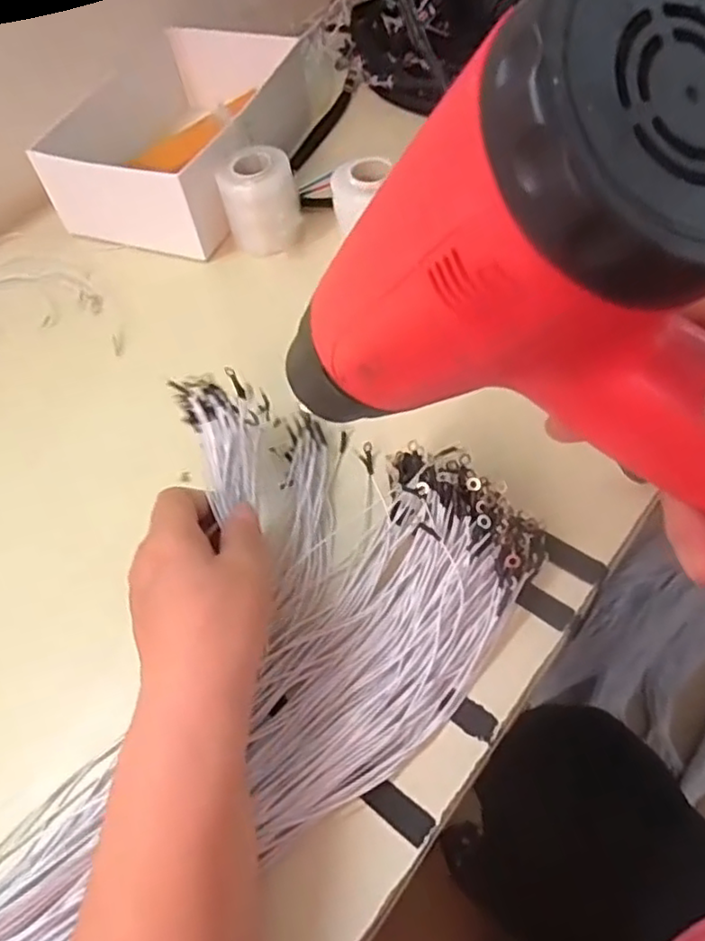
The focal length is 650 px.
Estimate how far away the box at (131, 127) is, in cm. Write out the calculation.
Endpoints: (37, 141), (297, 141)
True size ~ 23.5 cm
Size in pixels = 297 - 37 = 260 px
Depth = focal length * true size / size in pixels = 650 * 23.5 / 260 = 58.8 cm
